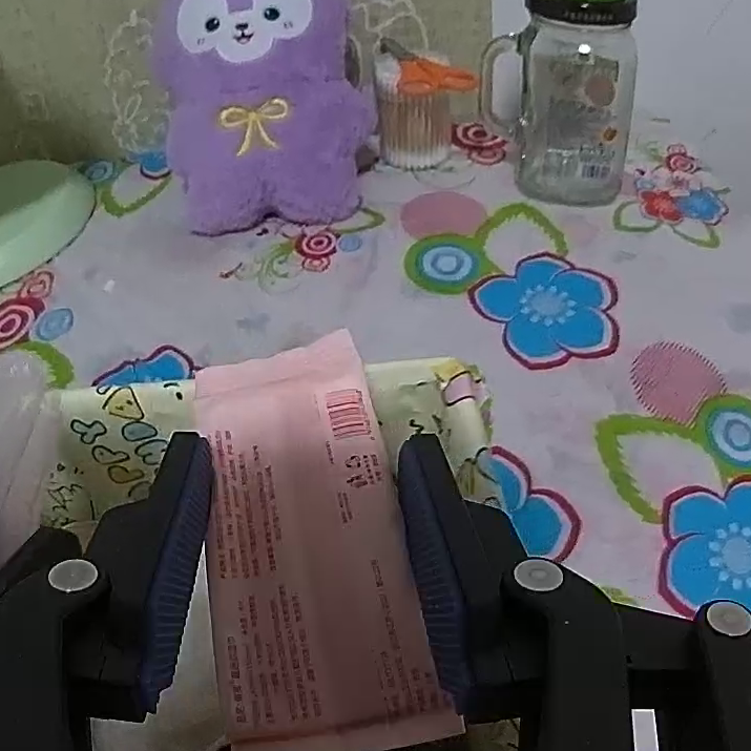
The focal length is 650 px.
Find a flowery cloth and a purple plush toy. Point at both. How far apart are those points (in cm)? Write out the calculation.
Flowery cloth: pixel (690, 444), depth ≈ 25.3 cm
Purple plush toy: pixel (270, 127), depth ≈ 39.2 cm
Offset in the image plane ≈ 26.2 cm
Depth offset = 39.2 - 25.3 = 13.9 cm
Distance = √(offset in the image plane² + depth offset²) = √(26.2² + 13.9²) = 29.7 cm
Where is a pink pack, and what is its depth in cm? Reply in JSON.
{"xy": [322, 653], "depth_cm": 9.8}
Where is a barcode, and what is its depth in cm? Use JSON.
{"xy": [347, 412], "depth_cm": 13.0}
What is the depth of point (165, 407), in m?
0.19
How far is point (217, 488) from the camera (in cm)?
12.3
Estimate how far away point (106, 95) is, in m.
0.52
